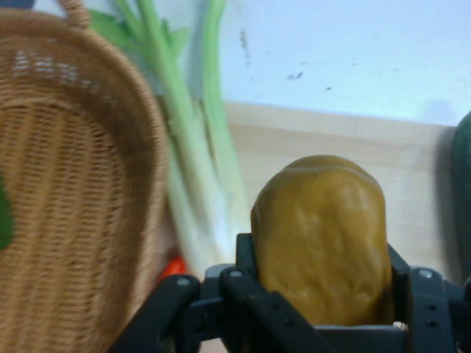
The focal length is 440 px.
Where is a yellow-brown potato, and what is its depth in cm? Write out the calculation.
Location: (319, 216)
Opposite edges: (254, 249), (386, 236)
Size in the image = √((386 - 254)² + (249 - 236)²) = 133 px
Physical size ≈ 4.2 cm
Depth = focal length · physical size / size in the image = 440 · 4.2 / 133 = 13.9 cm
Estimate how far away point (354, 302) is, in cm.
13.8
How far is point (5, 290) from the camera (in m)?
0.343
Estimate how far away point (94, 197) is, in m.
0.363
